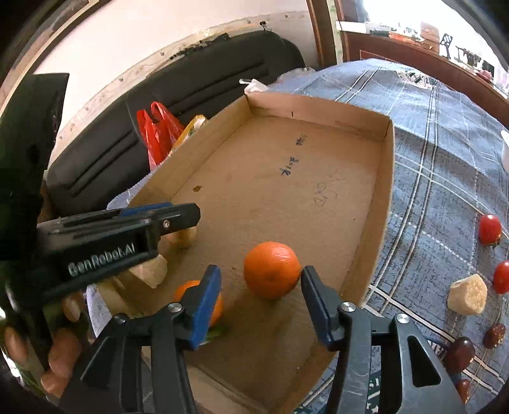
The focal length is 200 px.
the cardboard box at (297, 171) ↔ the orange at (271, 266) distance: 111 millimeters
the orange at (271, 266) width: 35 millimeters
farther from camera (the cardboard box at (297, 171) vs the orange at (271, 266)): the cardboard box
